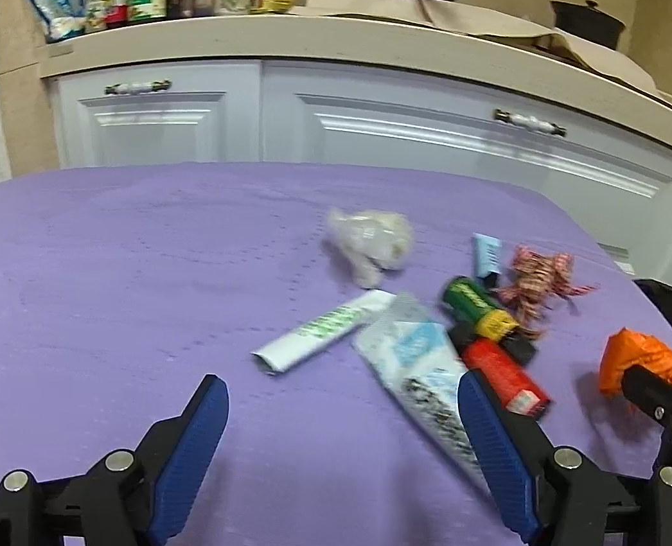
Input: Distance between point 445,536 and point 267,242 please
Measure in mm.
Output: 233
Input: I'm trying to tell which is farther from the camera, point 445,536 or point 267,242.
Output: point 267,242
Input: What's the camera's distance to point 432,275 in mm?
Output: 277
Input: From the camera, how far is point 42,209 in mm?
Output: 321
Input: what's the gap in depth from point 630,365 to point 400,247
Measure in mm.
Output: 107
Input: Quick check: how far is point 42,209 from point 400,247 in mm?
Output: 356
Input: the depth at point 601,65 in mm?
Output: 520
